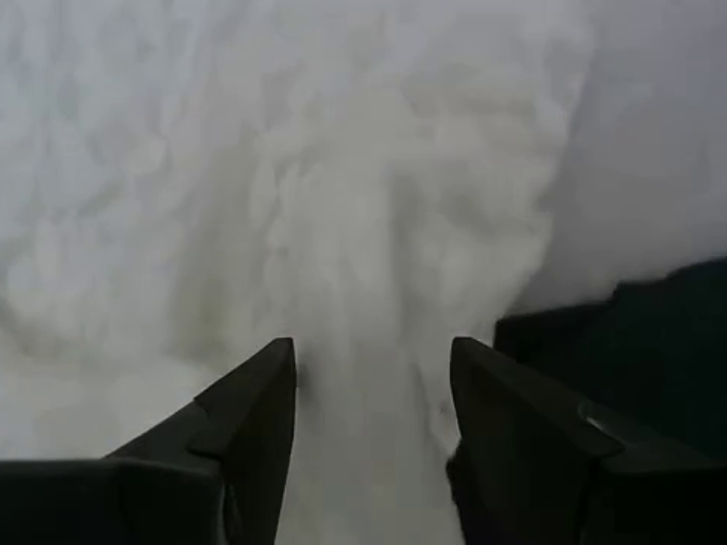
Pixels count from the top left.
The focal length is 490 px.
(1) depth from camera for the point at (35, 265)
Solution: 0.180 m
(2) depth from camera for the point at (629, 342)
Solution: 0.141 m
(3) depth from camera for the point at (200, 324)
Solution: 0.169 m
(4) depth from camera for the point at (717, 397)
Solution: 0.131 m
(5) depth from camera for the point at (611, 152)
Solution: 0.176 m
